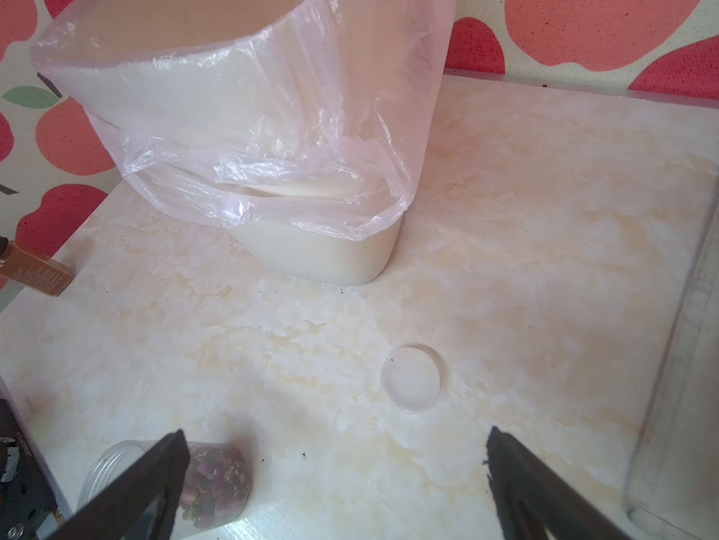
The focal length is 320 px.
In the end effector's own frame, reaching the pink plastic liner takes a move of 2.3 cm to the left, 4.5 cm up and 11.6 cm forward.
